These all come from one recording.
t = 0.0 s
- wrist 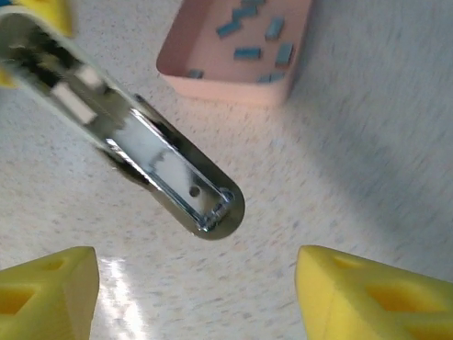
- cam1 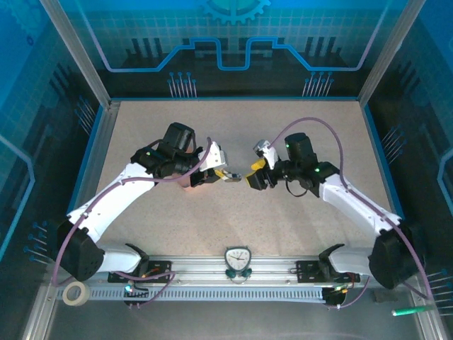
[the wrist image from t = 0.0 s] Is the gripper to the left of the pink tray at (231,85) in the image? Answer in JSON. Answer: {"result": true}
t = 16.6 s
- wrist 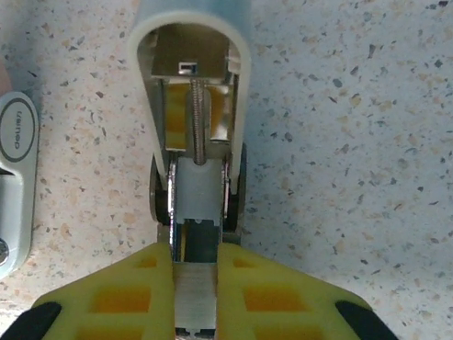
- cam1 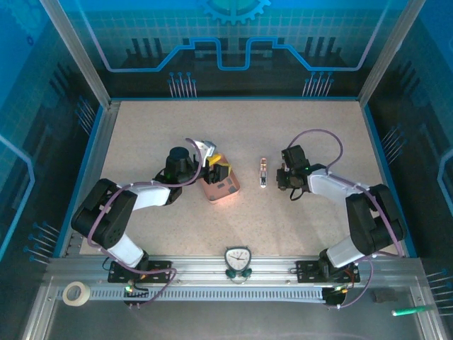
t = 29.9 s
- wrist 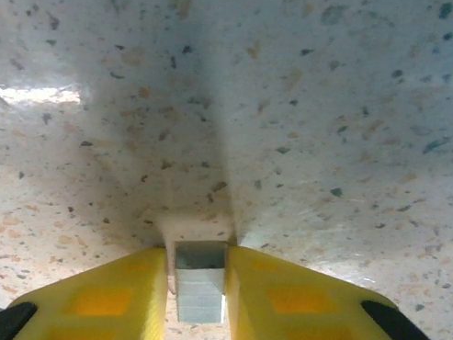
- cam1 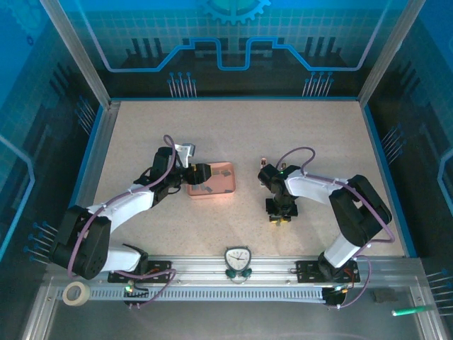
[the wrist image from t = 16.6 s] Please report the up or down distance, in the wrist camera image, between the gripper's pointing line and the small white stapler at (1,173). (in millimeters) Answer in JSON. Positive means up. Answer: {"up_mm": 5}
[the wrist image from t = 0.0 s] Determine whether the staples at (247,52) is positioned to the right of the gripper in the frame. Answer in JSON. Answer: {"result": true}
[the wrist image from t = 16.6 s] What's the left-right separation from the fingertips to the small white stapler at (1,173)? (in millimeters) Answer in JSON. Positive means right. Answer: {"right_mm": -66}
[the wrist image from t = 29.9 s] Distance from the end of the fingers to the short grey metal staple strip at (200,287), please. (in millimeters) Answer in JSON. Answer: {"result_mm": 6}
